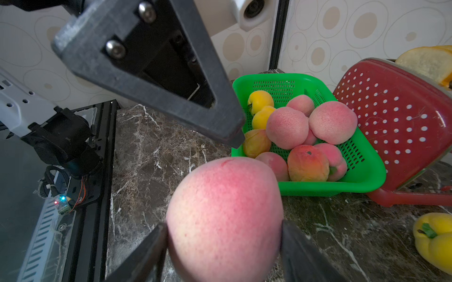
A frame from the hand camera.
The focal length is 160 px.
Which way should I jog the tool to line it up with the green basket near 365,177, left or right?
Options: right | left
right
How far from the camera would you say the pink peach near 288,125 is?
Options: 11.9 inches | 24.1 inches
11.9 inches
Tool tip moves 3 inches along its heading. Still short of the green basket afterwards?
Options: Yes | No
Yes
